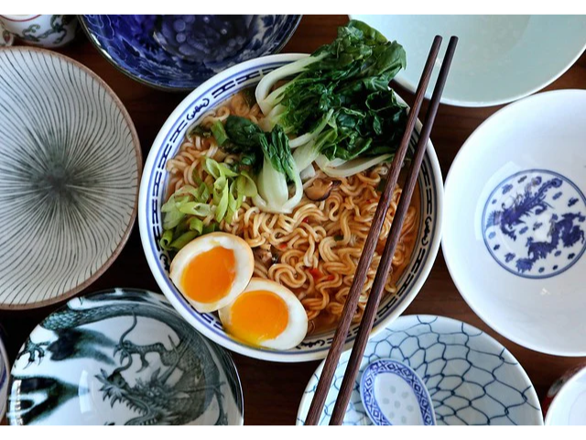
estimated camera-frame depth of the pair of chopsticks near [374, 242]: 0.443 m
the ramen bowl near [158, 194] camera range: 0.466 m
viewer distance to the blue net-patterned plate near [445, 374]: 0.509 m
